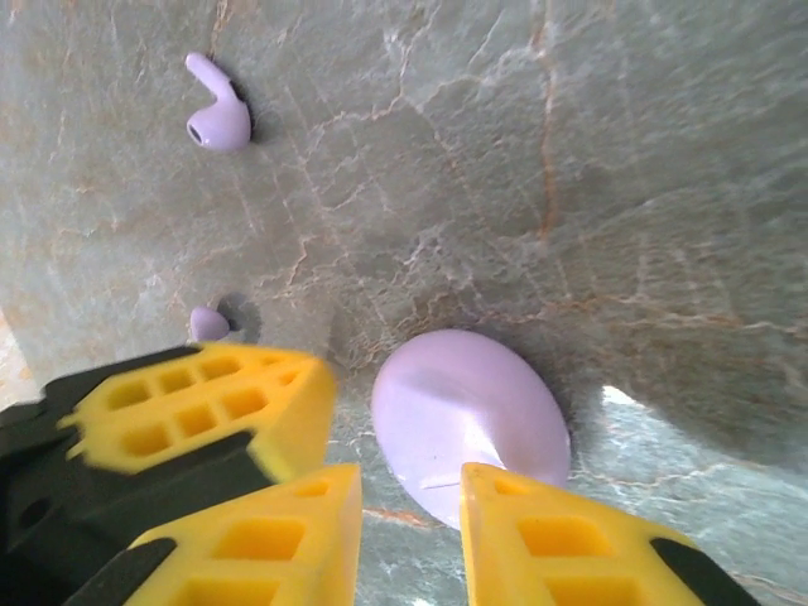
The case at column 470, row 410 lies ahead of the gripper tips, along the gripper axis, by 0.01 m.
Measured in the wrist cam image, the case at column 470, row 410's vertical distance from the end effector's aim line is 0.01 m up.
